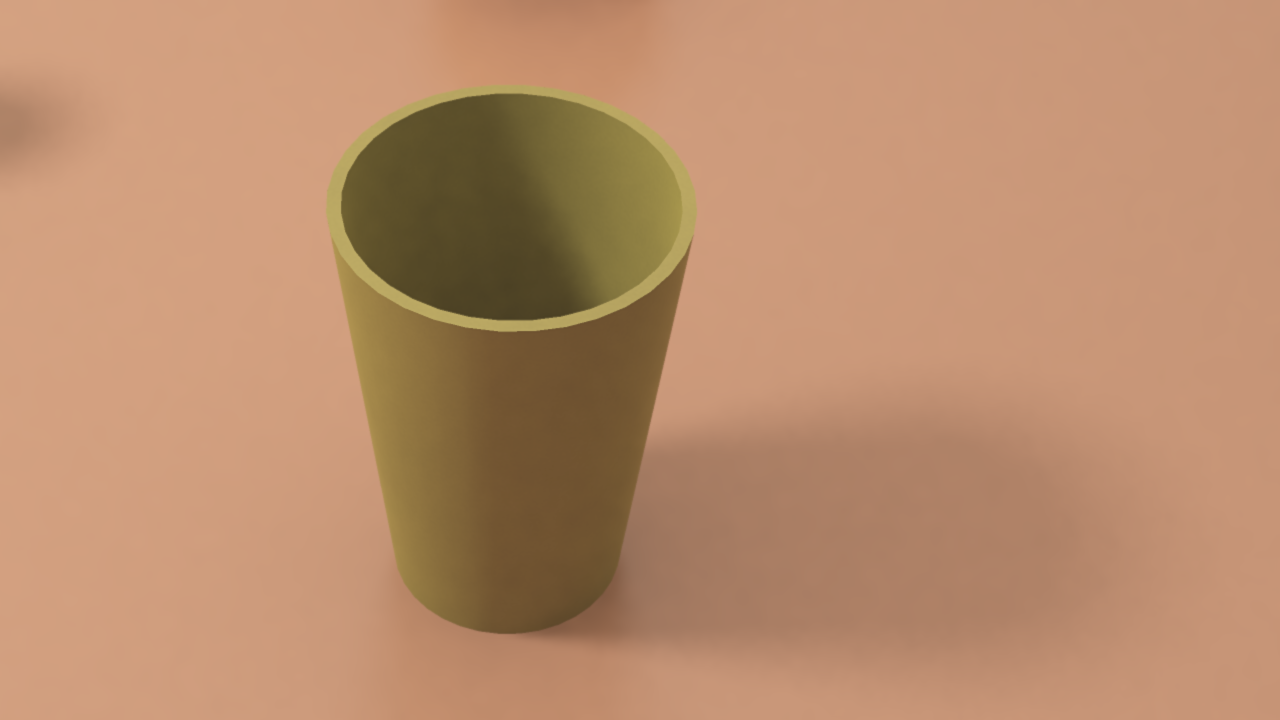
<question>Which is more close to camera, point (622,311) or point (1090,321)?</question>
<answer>Point (622,311).</answer>
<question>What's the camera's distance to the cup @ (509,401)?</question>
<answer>50.5 centimetres.</answer>
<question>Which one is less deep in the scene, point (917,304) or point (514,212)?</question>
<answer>Point (514,212).</answer>
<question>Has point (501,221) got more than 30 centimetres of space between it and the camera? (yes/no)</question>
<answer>Yes.</answer>
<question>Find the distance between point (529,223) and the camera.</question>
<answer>56.1 centimetres.</answer>
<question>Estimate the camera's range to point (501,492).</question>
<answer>53.0 centimetres.</answer>
